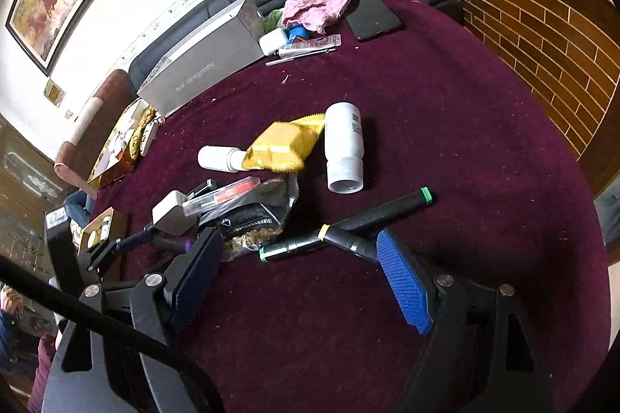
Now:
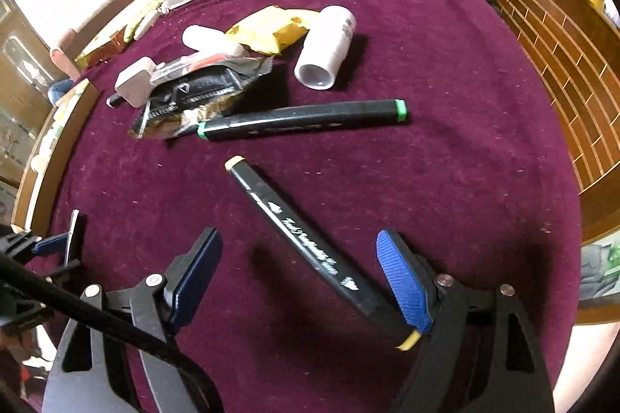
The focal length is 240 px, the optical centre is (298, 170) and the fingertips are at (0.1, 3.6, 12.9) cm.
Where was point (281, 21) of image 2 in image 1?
[291, 133]
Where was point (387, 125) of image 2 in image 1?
[418, 209]
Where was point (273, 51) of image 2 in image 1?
[295, 164]
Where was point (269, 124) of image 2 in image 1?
[322, 241]
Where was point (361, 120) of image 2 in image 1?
[398, 216]
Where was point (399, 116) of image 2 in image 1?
[427, 201]
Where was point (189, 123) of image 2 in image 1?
[241, 248]
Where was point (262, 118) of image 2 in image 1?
[314, 237]
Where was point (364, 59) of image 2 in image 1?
[379, 145]
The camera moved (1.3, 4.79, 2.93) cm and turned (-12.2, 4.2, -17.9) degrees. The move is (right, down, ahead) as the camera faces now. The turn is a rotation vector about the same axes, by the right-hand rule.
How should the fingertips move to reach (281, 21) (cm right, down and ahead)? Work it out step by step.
In image 1: (291, 133)
Lens distortion: too large to triangulate
Depth ≈ 19.1 cm
Right of the camera ≈ -1.6 cm
Down from the camera ≈ -13.7 cm
Offset = (right, down, depth) - fingertips = (-1.6, -13.7, 19.1) - (0.1, 3.6, 12.9) = (-1.7, -17.3, 6.2) cm
Between the fingers? no
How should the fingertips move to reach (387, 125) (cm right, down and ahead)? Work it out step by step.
In image 1: (418, 209)
Lens distortion: too large to triangulate
Depth ≈ 14.7 cm
Right of the camera ≈ 5.8 cm
Down from the camera ≈ -2.9 cm
Offset = (right, down, depth) - fingertips = (5.8, -2.9, 14.7) - (0.1, 3.6, 12.9) = (5.7, -6.5, 1.8) cm
Between the fingers? no
